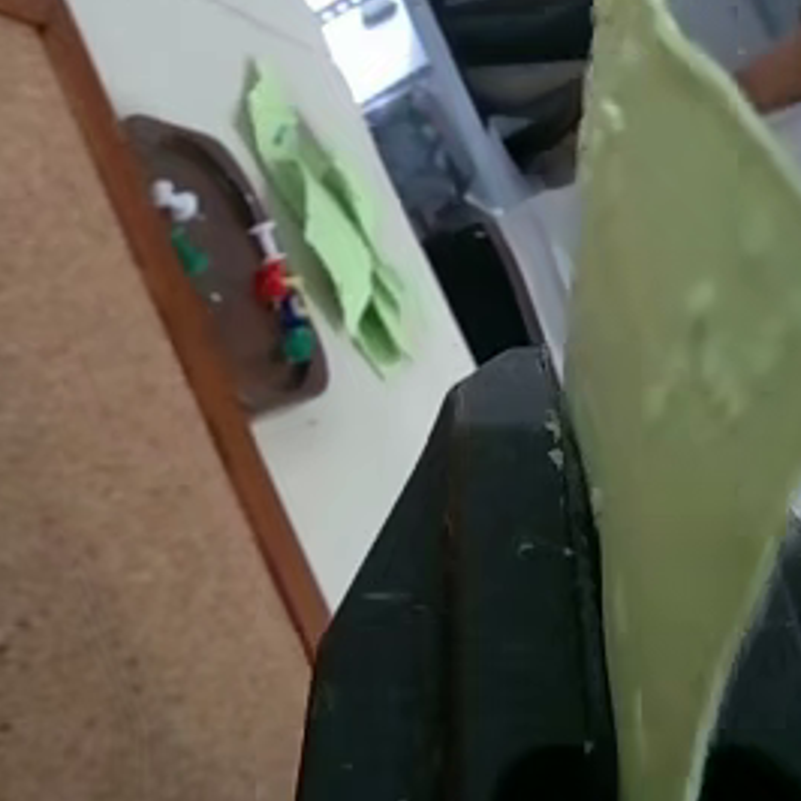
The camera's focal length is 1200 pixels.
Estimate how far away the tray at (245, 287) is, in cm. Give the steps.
Physical size ≈ 8.9 cm
Edge pixels: (173, 123), (296, 401)
Size in pixels = √((296 - 173)² + (401 - 123)²) = 304 px
Distance from the camera = focal length × physical size / size in pixels = 1200 × 8.9 / 304 = 35.1 cm
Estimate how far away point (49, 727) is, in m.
0.18
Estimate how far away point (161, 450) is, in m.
0.26
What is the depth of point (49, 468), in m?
0.21
